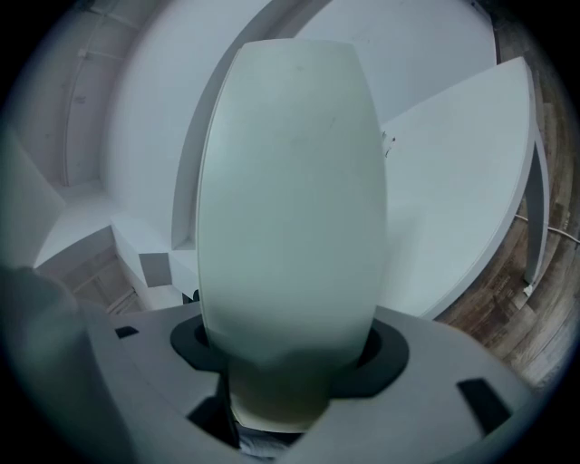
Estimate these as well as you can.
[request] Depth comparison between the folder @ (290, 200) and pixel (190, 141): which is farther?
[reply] pixel (190, 141)
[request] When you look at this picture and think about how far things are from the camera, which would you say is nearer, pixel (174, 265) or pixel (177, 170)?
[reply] pixel (177, 170)
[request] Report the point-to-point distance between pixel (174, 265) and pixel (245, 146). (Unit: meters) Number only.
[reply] 1.118
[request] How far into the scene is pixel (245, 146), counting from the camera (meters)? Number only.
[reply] 0.052
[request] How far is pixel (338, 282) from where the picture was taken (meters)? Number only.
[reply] 0.054
